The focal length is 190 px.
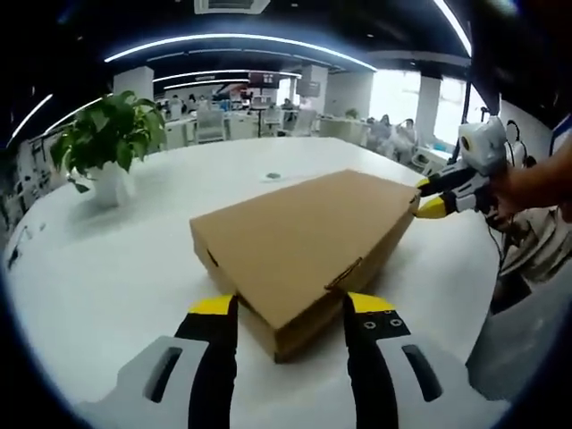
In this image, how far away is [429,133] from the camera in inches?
137.25

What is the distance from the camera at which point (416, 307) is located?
0.196 m

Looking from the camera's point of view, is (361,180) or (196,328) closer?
(196,328)

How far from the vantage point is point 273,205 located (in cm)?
20.0

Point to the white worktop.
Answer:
(116, 259)

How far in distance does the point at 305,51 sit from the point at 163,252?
19.031 ft

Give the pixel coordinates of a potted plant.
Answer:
[107, 143]

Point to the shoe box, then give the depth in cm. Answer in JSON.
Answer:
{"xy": [304, 237], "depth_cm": 15.0}

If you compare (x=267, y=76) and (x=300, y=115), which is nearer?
(x=300, y=115)

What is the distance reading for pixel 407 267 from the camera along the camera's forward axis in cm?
26.3

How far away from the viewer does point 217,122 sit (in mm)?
2593

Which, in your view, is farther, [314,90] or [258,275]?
[314,90]

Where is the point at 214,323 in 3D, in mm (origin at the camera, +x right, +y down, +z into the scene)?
(-38, 54, 75)

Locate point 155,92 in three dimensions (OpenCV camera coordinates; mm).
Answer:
(-4506, -3958, 3998)

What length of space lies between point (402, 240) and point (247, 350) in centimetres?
32.3

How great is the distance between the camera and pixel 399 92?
3.815 meters

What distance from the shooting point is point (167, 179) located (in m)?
0.492

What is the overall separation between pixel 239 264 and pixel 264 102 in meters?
3.572

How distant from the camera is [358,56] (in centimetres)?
358.8

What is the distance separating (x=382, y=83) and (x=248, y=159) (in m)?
5.728
